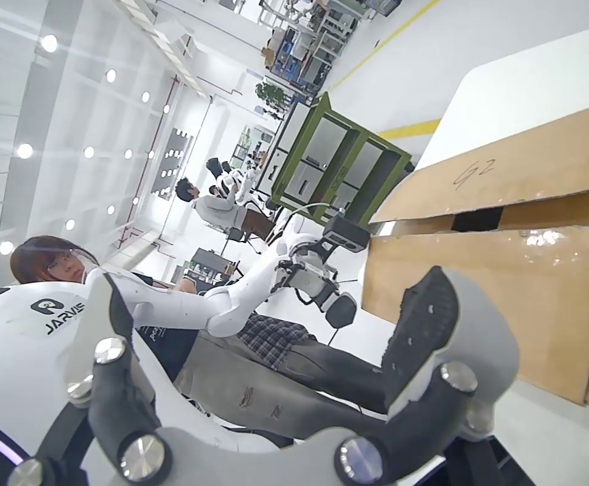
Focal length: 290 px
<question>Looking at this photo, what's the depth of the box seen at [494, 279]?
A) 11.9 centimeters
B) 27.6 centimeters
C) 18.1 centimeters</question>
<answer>B</answer>
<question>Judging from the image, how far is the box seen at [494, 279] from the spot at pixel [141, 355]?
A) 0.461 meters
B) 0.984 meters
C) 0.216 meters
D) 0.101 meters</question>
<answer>A</answer>
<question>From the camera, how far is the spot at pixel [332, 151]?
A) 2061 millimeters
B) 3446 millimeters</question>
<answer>A</answer>
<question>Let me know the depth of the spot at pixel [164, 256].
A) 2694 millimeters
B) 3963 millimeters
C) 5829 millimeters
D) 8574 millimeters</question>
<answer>C</answer>
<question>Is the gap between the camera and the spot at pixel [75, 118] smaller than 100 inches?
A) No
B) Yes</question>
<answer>A</answer>
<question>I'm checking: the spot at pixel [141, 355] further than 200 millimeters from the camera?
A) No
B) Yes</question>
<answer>B</answer>
